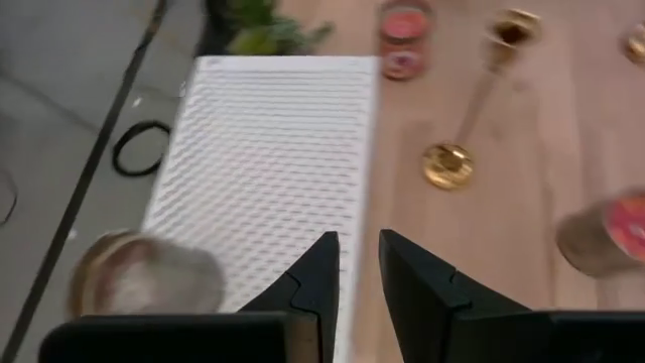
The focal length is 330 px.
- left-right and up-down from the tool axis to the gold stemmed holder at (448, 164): right: 15.0 cm and down: 6.6 cm
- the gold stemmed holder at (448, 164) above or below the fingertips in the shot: above
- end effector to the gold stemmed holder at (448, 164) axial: 31.3 cm
